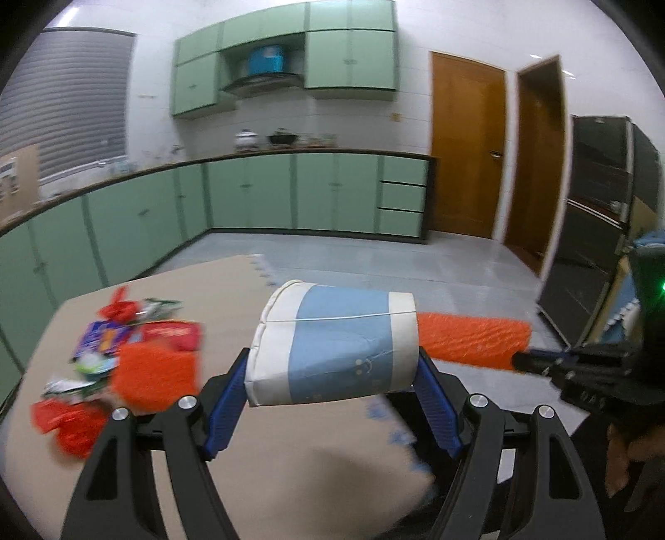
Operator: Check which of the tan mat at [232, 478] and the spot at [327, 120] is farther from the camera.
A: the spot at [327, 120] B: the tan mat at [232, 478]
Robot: A: the spot at [327, 120]
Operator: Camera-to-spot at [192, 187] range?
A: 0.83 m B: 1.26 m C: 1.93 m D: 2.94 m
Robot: C: 1.93 m
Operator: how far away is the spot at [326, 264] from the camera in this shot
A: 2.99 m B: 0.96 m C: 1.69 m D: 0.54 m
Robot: C: 1.69 m
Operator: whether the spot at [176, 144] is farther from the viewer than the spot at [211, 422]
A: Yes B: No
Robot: A: Yes
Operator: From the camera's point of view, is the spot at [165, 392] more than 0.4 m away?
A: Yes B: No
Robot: B: No
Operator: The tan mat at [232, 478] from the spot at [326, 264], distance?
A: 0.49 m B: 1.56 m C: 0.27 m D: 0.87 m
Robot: B: 1.56 m
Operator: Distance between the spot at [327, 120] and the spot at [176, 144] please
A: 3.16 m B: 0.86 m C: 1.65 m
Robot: C: 1.65 m
